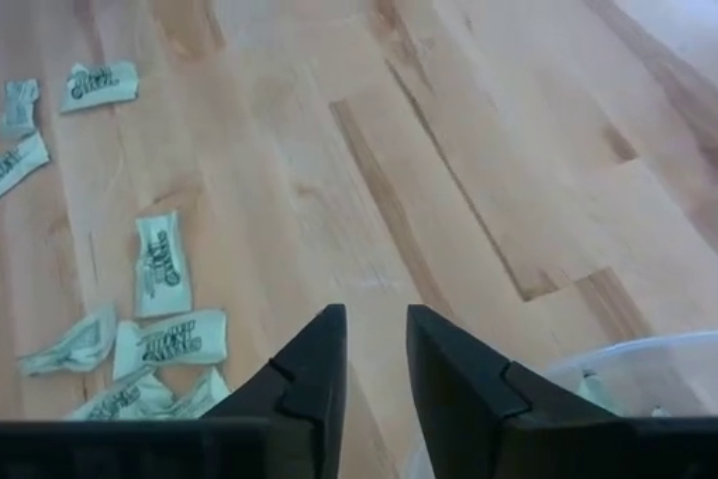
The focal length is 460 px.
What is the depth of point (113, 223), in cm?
27.8
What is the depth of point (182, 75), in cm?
30.8
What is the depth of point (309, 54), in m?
0.294
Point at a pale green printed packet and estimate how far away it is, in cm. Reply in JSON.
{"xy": [183, 340], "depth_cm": 24.0}
